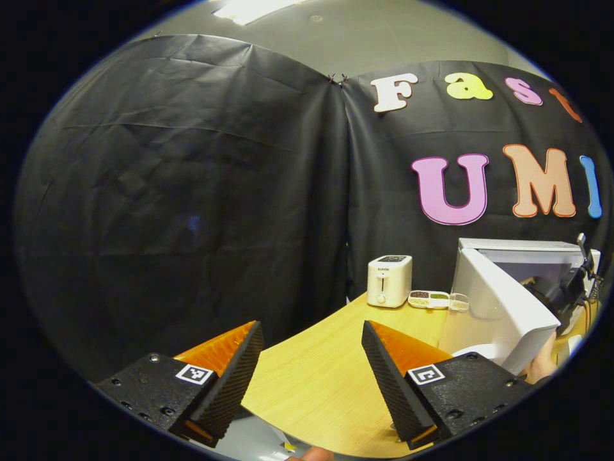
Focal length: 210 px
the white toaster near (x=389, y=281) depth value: 0.578 meters
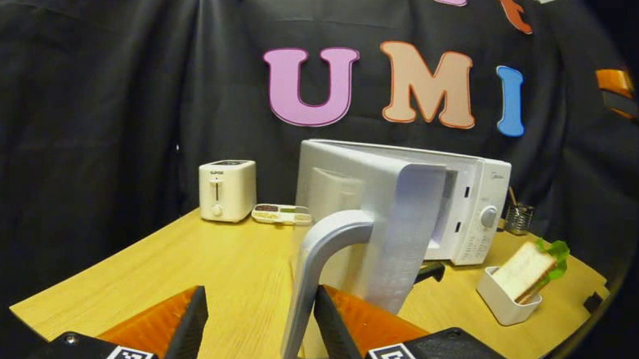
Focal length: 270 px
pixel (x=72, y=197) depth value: 0.390 meters
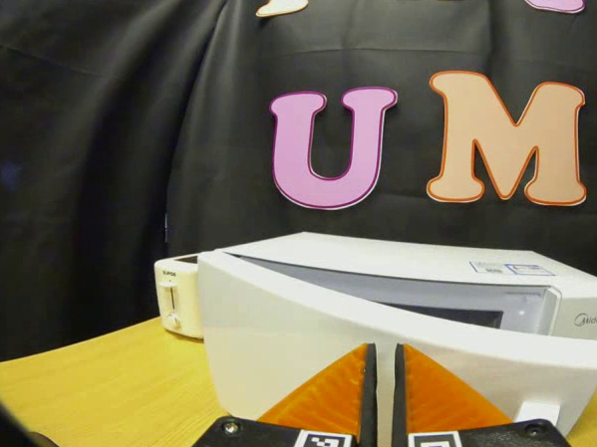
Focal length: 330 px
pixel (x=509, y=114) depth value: 0.494 meters
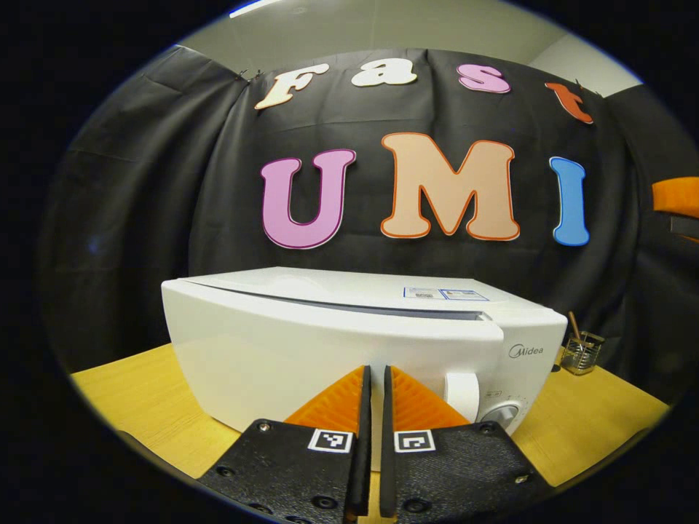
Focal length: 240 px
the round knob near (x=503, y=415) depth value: 0.125 meters
